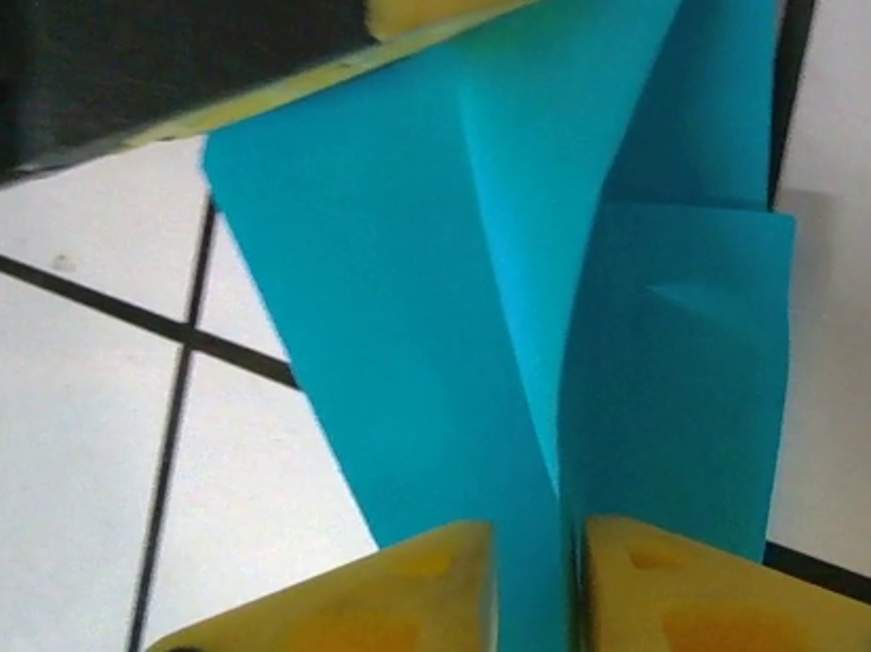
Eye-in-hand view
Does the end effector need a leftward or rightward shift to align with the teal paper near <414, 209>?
left
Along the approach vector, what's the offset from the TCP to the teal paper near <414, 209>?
48mm
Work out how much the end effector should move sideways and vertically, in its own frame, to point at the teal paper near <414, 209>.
left: 18mm and up: 22mm
